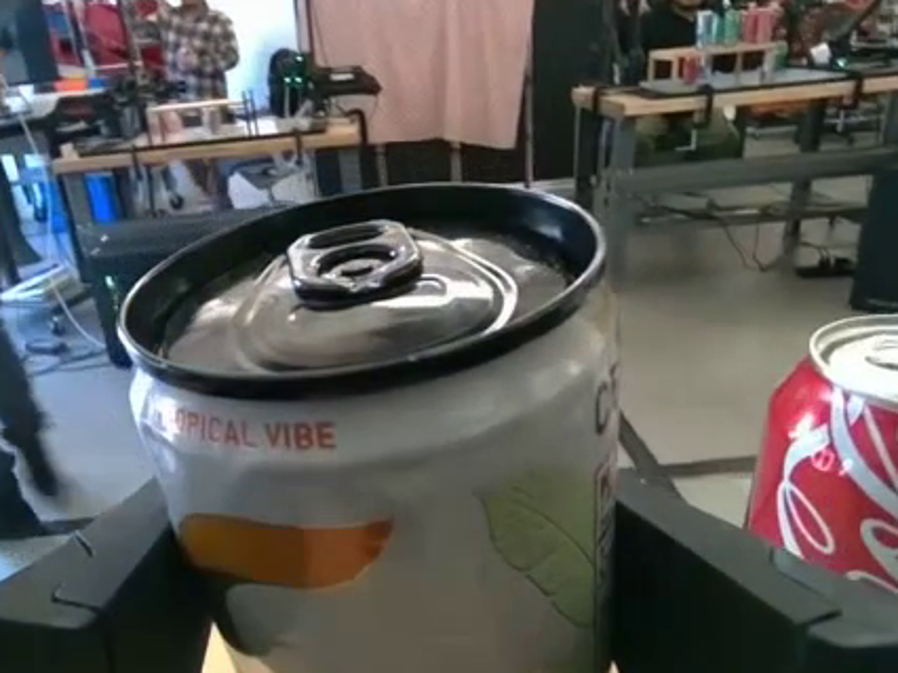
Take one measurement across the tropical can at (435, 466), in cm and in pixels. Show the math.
Actual size ≈ 5.1 cm
Edges: (157, 466), (616, 466)
Size in pixels = 616 - 157 = 459 px
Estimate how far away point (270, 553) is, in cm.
7.1
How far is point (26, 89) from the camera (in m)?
3.193
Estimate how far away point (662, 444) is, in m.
2.103
